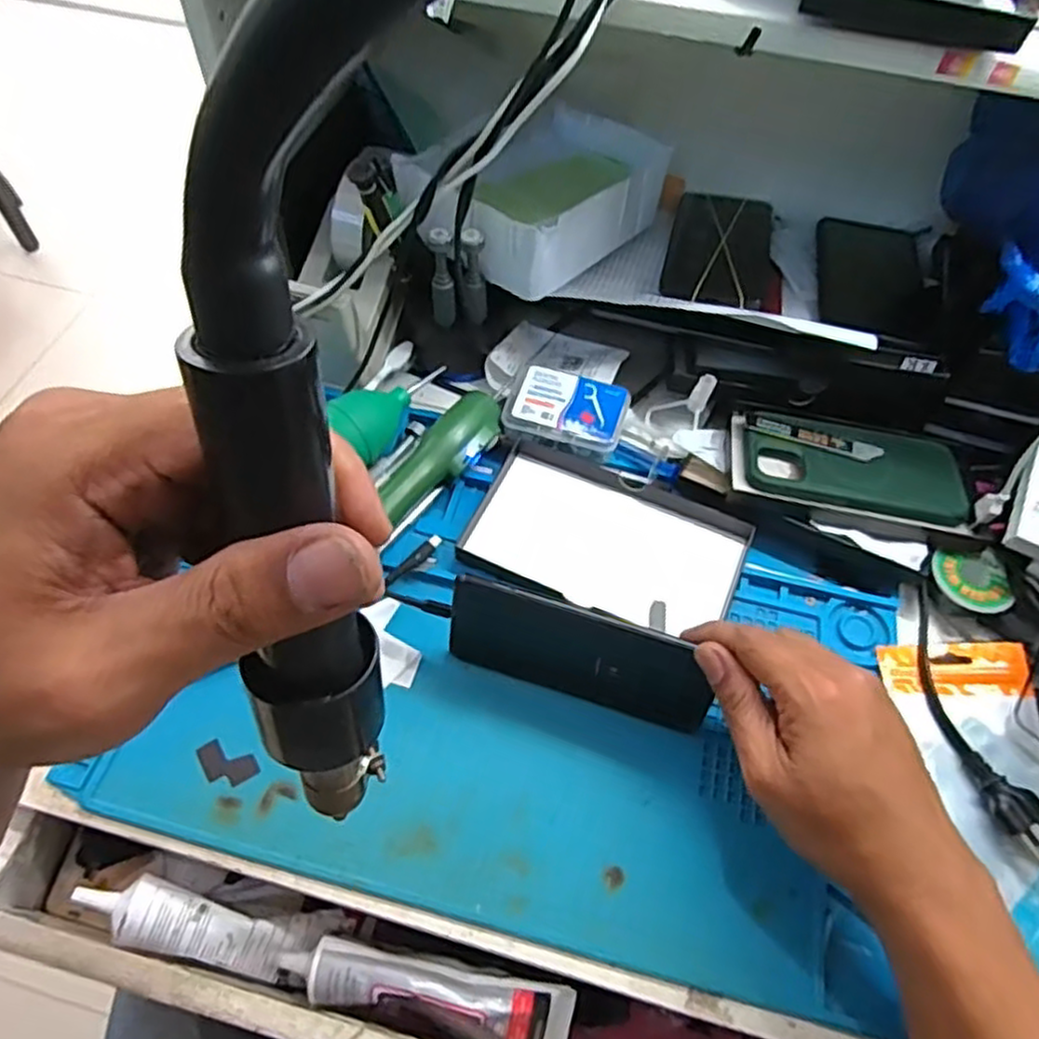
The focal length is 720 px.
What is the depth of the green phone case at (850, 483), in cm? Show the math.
Edge pixels: (743, 451), (965, 489)
Actual size across the line of sight: about 15.7 cm
Size in pixels = sqrt((965 - 743)^2 + (489 - 451)^2) = 225 px
Depth = focal length * actual size / size in pixels = 720 * 15.7 / 225 = 50.2 cm
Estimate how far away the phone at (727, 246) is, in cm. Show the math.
Edge pixels: (659, 278), (781, 278)
Actual size across the line of sight: about 9.7 cm
Size in pixels = 781 - 659 = 122 px
Depth = focal length * actual size / size in pixels = 720 * 9.7 / 122 = 57.2 cm
